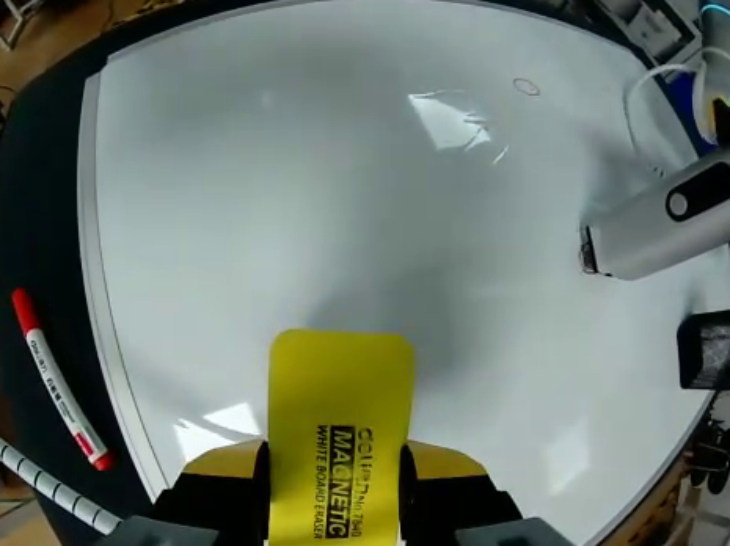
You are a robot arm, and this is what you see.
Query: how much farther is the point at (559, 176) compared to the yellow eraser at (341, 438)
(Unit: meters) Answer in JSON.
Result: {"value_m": 0.142}
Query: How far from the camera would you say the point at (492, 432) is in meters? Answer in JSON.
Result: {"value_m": 0.180}
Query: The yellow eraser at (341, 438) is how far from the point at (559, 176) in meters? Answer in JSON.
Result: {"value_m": 0.259}
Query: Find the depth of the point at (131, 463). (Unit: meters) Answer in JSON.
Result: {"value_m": 0.139}
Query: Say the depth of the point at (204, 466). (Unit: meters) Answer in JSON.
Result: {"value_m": 0.072}
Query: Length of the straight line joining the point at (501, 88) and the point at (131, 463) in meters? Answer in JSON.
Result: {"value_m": 0.401}
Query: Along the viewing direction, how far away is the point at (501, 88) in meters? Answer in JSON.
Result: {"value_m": 0.246}
